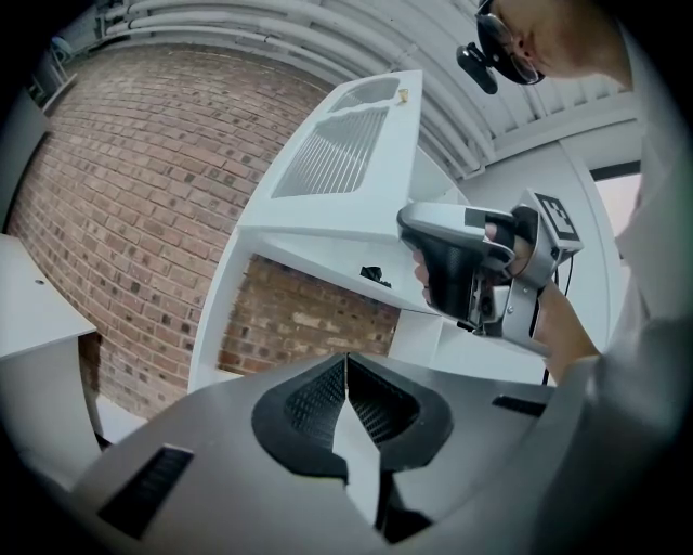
From the lens, the surface at <278, 165> is about 30.8 cm away.
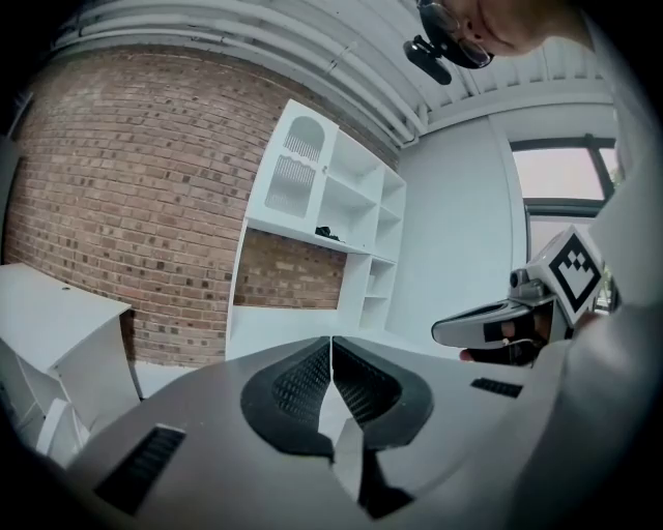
From the lens, the surface at <313, 138> is about 65.6 cm away.
